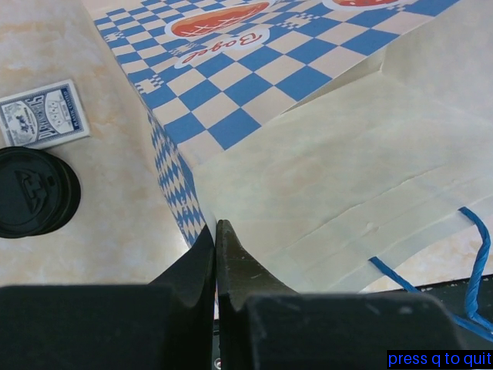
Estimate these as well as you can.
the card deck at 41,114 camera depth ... 0.370 meters.
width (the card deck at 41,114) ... 0.092 meters.
